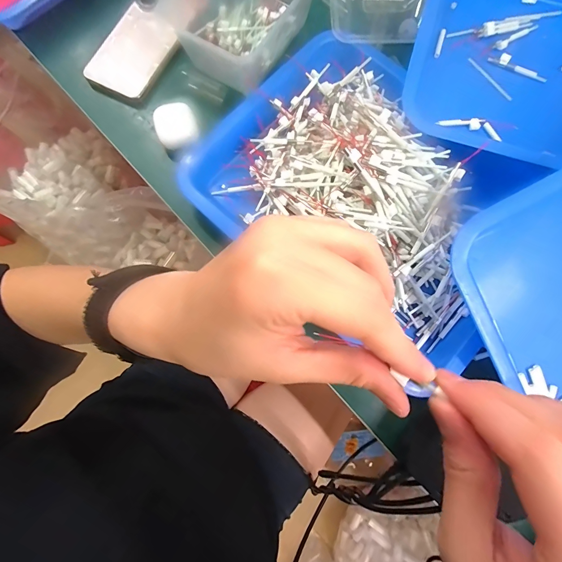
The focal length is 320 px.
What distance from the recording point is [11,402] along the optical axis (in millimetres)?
206

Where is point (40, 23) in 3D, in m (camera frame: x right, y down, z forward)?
(-0.294, -0.314, 0.396)

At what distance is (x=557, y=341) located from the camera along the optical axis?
0.31 metres

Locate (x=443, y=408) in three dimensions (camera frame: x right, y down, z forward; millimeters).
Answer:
(65, 51, 126)

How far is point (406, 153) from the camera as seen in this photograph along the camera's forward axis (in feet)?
0.91

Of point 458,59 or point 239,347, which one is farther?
point 458,59

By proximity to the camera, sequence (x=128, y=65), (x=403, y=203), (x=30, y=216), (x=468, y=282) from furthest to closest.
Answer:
(x=30, y=216), (x=128, y=65), (x=403, y=203), (x=468, y=282)

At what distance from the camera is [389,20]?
1.235 feet

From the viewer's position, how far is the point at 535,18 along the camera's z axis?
0.32 meters

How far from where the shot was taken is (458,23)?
1.057 feet

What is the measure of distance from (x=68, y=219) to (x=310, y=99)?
61.2cm

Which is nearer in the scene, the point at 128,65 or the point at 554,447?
the point at 554,447

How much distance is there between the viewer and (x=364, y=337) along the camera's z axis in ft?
0.36

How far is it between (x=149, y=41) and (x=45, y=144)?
64.6cm

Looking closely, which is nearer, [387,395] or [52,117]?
[387,395]

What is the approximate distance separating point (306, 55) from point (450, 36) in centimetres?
14.5

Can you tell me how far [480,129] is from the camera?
12.04 inches

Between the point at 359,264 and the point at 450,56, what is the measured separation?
1.019 ft

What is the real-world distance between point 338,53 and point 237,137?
14.7 centimetres

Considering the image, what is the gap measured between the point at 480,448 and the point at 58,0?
23.54 inches

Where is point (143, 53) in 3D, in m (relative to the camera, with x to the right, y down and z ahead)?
(-0.158, -0.263, 0.372)

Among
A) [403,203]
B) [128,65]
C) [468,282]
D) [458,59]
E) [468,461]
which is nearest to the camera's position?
[468,461]

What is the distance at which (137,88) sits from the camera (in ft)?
1.22
